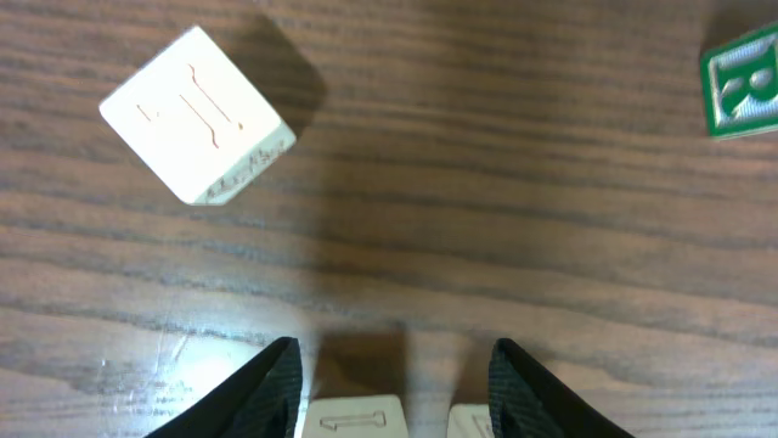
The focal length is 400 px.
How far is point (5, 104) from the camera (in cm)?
11.1
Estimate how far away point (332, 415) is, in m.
0.116
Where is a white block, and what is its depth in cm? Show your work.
Position in the image: (358, 417)
Endpoints: (306, 416), (404, 416)
Span in pixels = 404 − 306 = 98 px
Real span ≈ 2.9 cm
Distance from the camera = focal length × real span ÷ span in pixels = 400 × 2.9 ÷ 98 = 11.8 cm
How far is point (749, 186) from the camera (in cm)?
14.0
